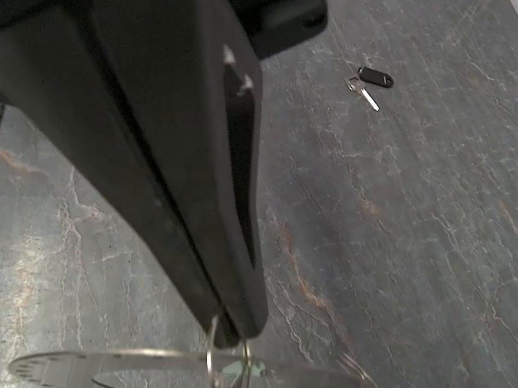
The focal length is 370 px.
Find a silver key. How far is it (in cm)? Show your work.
Position in the image: (356, 86)
Opposite edges: (350, 78), (374, 110)
Span in pixels = √((374 - 350)² + (110 - 78)²) = 40 px
Physical span ≈ 4.9 cm
Distance from the camera = focal length × physical span / span in pixels = 370 × 4.9 / 40 = 45.3 cm
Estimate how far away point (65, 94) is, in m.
0.073
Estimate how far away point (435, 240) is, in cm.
38.1
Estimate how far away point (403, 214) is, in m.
0.386
